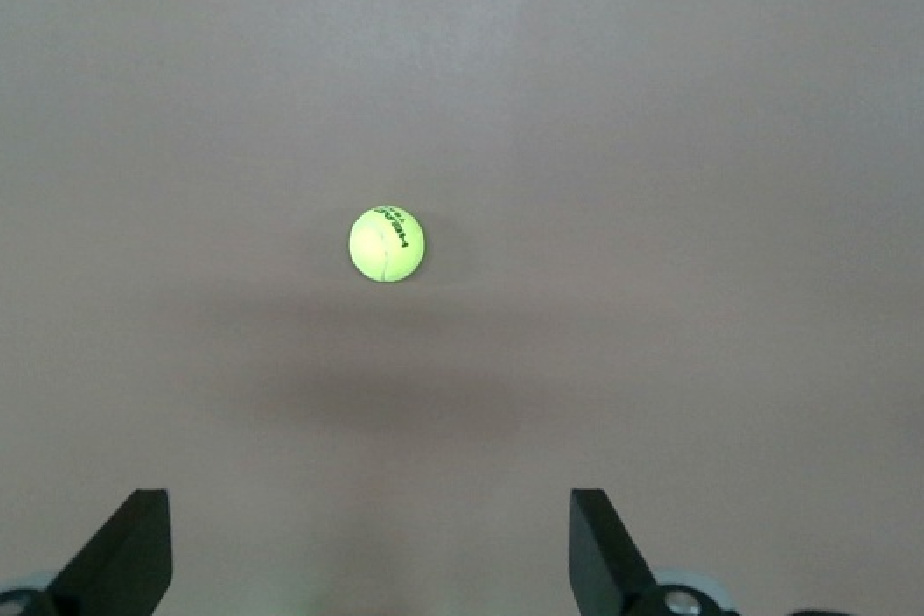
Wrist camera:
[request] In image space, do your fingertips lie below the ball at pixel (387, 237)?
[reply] Yes.
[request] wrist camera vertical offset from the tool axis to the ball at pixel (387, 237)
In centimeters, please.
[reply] Up: 3.2cm.
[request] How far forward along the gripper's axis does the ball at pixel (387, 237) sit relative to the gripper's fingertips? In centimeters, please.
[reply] 41.6cm.
